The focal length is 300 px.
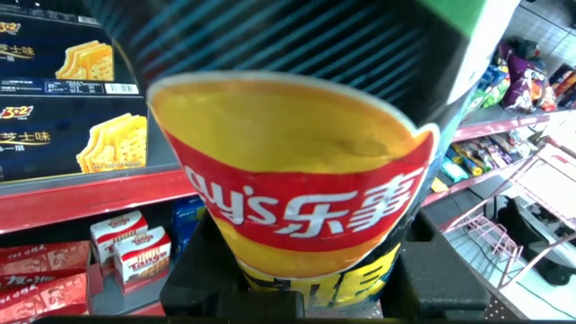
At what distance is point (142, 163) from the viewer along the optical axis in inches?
14.50

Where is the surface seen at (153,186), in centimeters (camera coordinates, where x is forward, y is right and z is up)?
(37.5, -16.7, -3.2)

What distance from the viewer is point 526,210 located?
5.360 feet

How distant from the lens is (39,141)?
29.2cm

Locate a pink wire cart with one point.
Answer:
(497, 236)

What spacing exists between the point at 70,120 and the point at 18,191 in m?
0.092

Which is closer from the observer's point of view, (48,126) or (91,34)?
(48,126)

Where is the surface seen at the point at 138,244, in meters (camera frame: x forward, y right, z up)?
(0.560, -0.279, -0.156)

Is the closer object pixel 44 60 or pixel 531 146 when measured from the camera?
pixel 44 60

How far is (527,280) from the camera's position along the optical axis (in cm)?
154.8

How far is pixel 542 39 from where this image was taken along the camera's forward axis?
1.158 meters

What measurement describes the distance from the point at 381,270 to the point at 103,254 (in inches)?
25.24

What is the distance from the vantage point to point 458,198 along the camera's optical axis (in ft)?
5.216

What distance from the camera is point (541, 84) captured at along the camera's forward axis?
1.128m

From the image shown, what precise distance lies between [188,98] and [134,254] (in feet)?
1.973

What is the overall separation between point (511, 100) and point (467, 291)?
132.2 centimetres

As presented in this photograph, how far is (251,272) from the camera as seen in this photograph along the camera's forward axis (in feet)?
0.236

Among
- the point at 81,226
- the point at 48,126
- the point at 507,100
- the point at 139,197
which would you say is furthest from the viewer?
the point at 507,100
